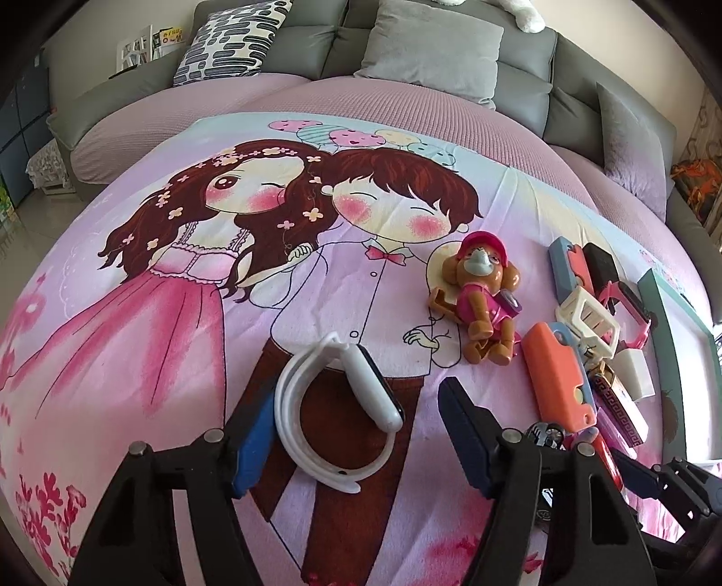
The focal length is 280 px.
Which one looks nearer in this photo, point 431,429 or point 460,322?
point 431,429

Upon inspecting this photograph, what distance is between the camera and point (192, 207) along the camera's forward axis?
17.2cm

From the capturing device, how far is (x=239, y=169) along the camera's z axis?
20.1 cm

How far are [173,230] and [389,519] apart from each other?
0.216 m

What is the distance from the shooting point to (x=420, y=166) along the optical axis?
24.0 centimetres

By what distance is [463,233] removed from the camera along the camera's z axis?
7.59 inches

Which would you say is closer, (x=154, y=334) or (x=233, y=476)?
(x=233, y=476)

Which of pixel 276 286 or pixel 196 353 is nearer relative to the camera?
pixel 196 353

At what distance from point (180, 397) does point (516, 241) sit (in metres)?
0.253

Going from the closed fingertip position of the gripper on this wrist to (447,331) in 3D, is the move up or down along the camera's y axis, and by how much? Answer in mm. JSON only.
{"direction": "up", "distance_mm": 23}

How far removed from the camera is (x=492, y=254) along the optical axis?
14.8cm

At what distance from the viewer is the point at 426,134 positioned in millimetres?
348

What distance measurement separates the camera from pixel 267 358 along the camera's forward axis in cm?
12.4

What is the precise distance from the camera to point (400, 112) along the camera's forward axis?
38.3cm

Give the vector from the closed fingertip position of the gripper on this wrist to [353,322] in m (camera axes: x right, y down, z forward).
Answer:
(-0.003, -0.028, 0.012)

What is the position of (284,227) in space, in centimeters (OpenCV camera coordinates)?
(-5.0, -5.5, 17.3)

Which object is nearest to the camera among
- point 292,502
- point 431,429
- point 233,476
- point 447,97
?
point 233,476

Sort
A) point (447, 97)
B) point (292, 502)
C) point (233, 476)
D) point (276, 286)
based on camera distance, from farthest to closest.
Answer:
point (447, 97)
point (276, 286)
point (292, 502)
point (233, 476)

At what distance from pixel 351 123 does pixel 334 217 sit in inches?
8.38

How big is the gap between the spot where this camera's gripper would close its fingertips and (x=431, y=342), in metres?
0.044

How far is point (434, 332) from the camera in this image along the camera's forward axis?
0.146 m

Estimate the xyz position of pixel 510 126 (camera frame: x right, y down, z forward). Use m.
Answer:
(0.359, -0.437, 0.480)

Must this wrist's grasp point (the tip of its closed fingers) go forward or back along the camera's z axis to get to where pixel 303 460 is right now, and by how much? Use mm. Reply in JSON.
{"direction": "back", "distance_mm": 37}

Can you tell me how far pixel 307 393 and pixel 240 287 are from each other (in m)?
0.071

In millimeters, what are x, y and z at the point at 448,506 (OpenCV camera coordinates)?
(39, 87, 95)

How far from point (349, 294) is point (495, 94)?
0.884 metres

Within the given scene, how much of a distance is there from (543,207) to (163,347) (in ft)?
1.186
